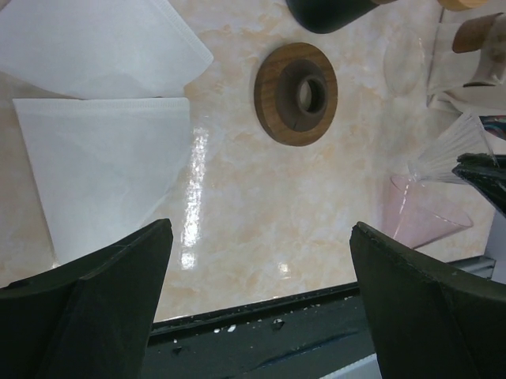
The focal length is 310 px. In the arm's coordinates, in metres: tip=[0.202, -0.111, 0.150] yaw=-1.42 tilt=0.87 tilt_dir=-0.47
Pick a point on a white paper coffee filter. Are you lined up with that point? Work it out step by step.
White paper coffee filter: pixel (107, 158)
Going straight down, the gripper lands at: (168, 186)
Offset right in the image ≈ -0.045 m
Offset up in the image ≈ 0.028 m
Image right, in the arm's axes = (cos(yaw), sin(yaw)) = (cos(-1.42), sin(-1.42)) = (0.150, -0.989)
Image up, in the arm's axes = (-sin(yaw), cos(yaw)) = (0.989, 0.150)
Move = offset right × image right + offset up × image up = -0.045 × (0.150, -0.989) + 0.028 × (0.989, 0.150) = (0.021, 0.049) m
Goal = tip + move = (0.202, -0.111) + (0.021, 0.049) = (0.223, -0.062) m
Distance to move = √(0.021² + 0.049²) = 0.053 m
Lined up (within 0.02 m)? 0.053 ≥ 0.02, so no
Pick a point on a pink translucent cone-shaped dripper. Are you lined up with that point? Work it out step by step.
Pink translucent cone-shaped dripper: pixel (421, 216)
Going straight down, the gripper lands at: (168, 186)
Offset right in the image ≈ 0.414 m
Offset up in the image ≈ -0.096 m
Image right, in the arm's axes = (cos(yaw), sin(yaw)) = (cos(-1.42), sin(-1.42)) = (0.150, -0.989)
Image up, in the arm's axes = (-sin(yaw), cos(yaw)) = (0.989, 0.150)
Move = offset right × image right + offset up × image up = 0.414 × (0.150, -0.989) + (-0.096) × (0.989, 0.150) = (-0.033, -0.424) m
Goal = tip + move = (0.202, -0.111) + (-0.033, -0.424) = (0.169, -0.535) m
Distance to move = √((-0.033)² + (-0.424)²) = 0.425 m
Lined up (within 0.02 m)? 0.425 ≥ 0.02, so no
